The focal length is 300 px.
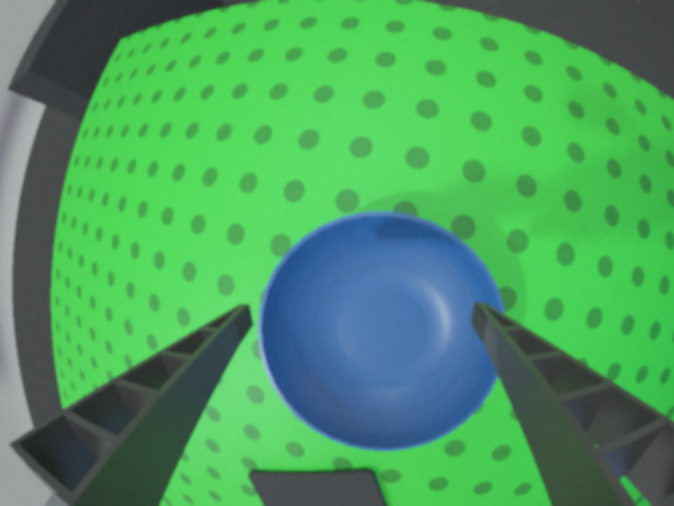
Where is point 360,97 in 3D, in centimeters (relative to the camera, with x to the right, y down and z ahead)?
(1.8, -13.7, 23.7)

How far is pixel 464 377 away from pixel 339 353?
100mm

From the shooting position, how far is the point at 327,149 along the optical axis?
241 millimetres

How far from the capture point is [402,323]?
0.719 feet

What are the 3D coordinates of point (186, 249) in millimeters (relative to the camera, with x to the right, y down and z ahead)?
(-153, -3, 273)

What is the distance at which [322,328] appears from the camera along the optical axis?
0.232 m

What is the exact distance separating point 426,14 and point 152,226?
36.8 centimetres

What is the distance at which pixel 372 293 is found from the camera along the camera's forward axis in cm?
22.5

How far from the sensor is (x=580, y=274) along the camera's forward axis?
188 mm

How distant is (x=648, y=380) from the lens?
15.9 centimetres

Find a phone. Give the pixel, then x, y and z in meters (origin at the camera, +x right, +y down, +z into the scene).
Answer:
(318, 488), at (-0.026, 0.232, 0.228)

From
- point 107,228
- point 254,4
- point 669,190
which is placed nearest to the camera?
point 669,190

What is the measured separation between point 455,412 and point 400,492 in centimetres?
12.8

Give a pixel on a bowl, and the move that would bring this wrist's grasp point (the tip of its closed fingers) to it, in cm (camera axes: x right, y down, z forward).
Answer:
(378, 331), offset (2.2, 3.3, 9.6)

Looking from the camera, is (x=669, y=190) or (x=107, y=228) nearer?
(x=669, y=190)

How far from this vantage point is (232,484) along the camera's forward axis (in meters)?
0.260

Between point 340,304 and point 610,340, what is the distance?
0.826 ft

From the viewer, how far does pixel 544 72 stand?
196 mm

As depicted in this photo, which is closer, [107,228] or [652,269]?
[652,269]
